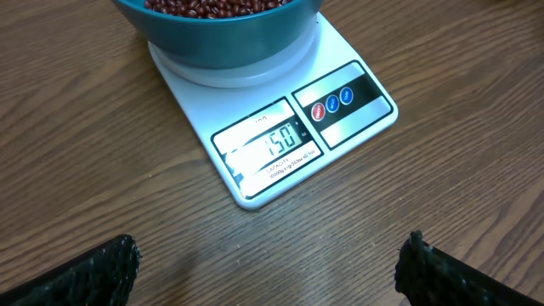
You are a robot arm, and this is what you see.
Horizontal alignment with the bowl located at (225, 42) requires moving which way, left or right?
Left.
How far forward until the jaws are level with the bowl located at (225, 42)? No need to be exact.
10 cm.
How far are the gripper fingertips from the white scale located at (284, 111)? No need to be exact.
14 cm.
